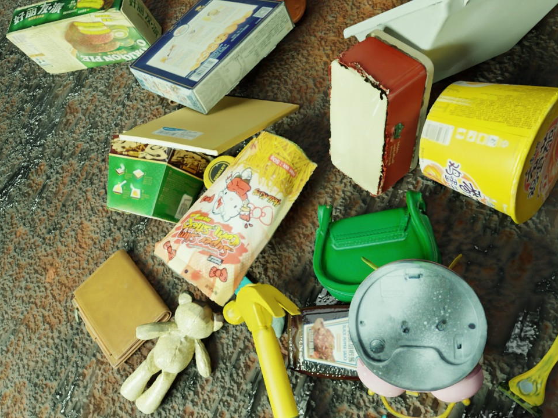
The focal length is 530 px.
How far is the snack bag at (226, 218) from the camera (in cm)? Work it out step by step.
Endpoints: (293, 142), (187, 281)
True size ≈ 21.5 cm
Apparent size = √((293 - 187)² + (281 - 142)²) = 175 px
Depth = focal length × true size / apparent size = 530 × 21.5 / 175 = 65.1 cm
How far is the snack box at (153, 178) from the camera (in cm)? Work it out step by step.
Endpoints: (107, 168), (202, 187)
True size ≈ 13.2 cm
Apparent size = √((202 - 107)² + (187 - 168)²) = 97 px
Depth = focal length × true size / apparent size = 530 × 13.2 / 97 = 72.1 cm
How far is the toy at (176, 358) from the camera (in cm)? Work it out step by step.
Endpoints: (120, 393), (220, 314)
True size ≈ 15.6 cm
Apparent size = √((220 - 120)² + (393 - 314)²) = 127 px
Depth = focal length × true size / apparent size = 530 × 15.6 / 127 = 65.1 cm
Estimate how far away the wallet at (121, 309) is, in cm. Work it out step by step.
Endpoints: (92, 273), (143, 342)
True size ≈ 11.6 cm
Apparent size = √((143 - 92)² + (342 - 273)²) = 86 px
Depth = focal length × true size / apparent size = 530 × 11.6 / 86 = 71.5 cm
